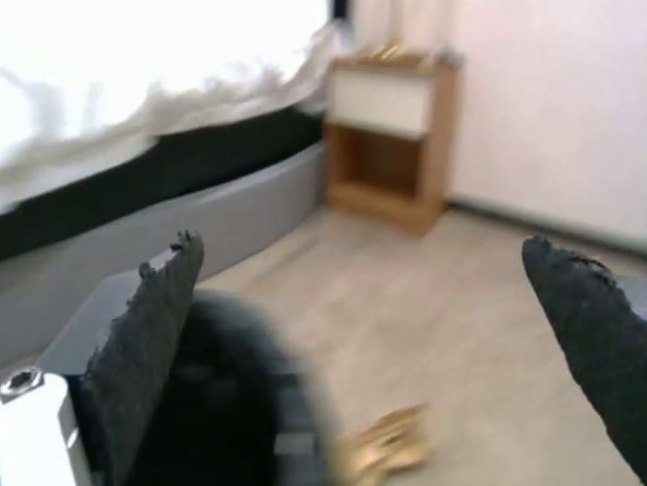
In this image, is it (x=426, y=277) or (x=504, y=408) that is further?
(x=426, y=277)

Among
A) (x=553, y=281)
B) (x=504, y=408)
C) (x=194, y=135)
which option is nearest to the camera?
(x=553, y=281)

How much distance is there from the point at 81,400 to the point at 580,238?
63.90 inches

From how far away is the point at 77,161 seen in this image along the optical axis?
76.5cm

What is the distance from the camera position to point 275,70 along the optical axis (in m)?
1.168

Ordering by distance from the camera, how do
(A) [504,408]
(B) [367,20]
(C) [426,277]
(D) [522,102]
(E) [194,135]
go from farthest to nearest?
1. (B) [367,20]
2. (D) [522,102]
3. (C) [426,277]
4. (E) [194,135]
5. (A) [504,408]

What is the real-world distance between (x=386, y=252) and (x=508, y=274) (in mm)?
385

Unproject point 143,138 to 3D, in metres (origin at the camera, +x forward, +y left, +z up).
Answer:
(0.863, 0.394, 0.172)

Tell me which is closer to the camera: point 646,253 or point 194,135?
point 194,135

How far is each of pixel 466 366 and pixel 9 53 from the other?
3.208ft

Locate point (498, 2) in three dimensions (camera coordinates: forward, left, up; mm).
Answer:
(1383, -627, 647)

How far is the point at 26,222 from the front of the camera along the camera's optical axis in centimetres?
75.8

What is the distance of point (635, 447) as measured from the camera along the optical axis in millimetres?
82

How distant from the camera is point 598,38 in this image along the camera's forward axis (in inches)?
48.91

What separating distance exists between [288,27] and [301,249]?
20.17 inches

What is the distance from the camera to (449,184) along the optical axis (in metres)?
1.589

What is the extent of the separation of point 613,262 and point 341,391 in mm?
1060

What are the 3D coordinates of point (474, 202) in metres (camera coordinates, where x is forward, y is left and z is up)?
(1.572, -0.615, 0.123)

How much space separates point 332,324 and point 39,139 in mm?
666

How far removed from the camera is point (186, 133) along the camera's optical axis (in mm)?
1004

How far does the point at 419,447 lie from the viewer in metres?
0.673

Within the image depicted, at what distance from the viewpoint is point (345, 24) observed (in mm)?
1677

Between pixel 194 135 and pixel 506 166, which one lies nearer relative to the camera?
pixel 194 135
